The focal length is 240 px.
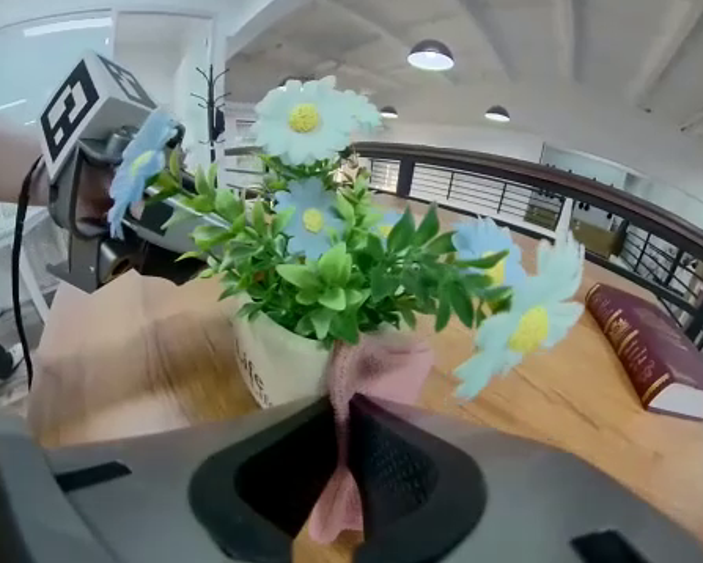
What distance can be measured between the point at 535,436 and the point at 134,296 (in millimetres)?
412

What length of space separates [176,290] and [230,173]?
247.6 cm

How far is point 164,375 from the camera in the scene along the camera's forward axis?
0.149 meters

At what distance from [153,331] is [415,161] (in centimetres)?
102.9

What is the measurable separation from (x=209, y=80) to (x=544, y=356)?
2665 mm

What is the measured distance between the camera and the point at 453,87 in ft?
13.473

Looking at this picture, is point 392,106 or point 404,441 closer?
point 404,441

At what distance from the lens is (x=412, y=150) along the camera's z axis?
89.8 cm

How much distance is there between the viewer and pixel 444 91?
14.048 ft

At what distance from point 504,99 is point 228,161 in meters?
5.350

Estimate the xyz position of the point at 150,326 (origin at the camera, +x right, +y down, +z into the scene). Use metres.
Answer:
(-0.197, 0.044, 0.190)

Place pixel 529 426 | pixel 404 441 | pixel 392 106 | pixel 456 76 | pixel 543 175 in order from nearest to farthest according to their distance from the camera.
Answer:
pixel 404 441, pixel 529 426, pixel 543 175, pixel 456 76, pixel 392 106

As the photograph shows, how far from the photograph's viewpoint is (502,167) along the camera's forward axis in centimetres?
68.1

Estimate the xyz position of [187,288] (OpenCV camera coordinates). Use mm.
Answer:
(-195, 8, 252)

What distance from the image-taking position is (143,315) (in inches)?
7.88

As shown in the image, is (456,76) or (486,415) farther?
(456,76)

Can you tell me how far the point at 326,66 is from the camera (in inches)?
150.45

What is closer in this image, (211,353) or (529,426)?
(529,426)

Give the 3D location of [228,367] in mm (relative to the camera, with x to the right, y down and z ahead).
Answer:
(-95, 67, 168)

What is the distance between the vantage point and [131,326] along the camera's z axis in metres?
0.184

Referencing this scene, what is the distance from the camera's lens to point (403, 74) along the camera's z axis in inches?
169.73

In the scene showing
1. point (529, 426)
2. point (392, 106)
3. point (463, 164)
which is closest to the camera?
point (529, 426)

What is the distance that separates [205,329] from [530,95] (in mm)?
6189
